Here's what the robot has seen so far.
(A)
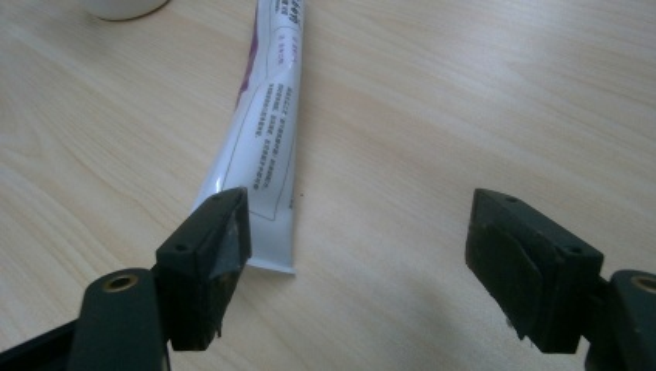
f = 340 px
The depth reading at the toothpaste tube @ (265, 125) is 14 cm.
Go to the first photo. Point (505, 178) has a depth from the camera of 15 cm.
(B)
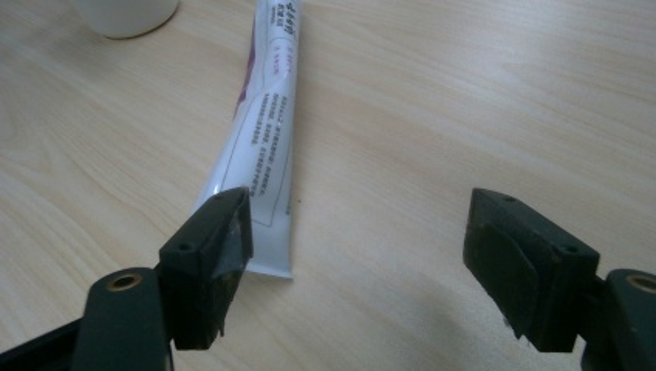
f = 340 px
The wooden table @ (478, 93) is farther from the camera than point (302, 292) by 5 cm.
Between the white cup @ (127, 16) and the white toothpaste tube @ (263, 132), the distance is 17 cm.
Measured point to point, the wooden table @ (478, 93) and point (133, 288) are 18 cm apart.
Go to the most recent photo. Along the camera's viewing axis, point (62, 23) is 28 cm out.
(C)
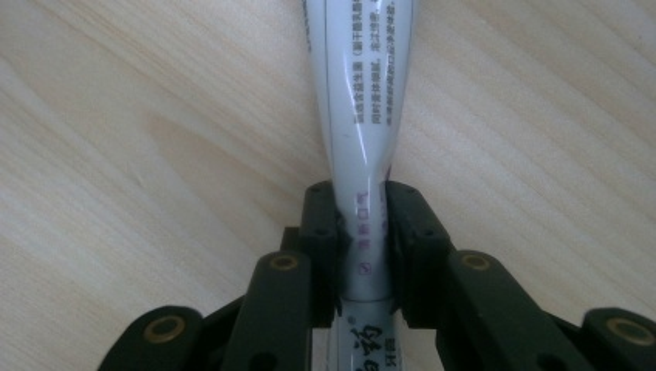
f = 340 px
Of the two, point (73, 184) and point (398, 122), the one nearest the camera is point (398, 122).
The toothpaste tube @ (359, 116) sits 8 cm from the camera.
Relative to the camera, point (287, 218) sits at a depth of 12 cm.
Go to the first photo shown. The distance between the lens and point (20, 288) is 14 cm.
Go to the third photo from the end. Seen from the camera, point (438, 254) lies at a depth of 14 cm.
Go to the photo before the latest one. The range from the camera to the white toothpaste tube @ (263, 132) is 14 cm.
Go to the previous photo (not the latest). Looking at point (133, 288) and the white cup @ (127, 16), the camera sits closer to point (133, 288).
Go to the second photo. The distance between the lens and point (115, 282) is 6 cm.
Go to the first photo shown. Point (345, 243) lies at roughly 14 cm from the camera.
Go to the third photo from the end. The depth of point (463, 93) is 18 cm.
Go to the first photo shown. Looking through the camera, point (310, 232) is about 15 cm away.
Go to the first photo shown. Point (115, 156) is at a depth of 18 cm.
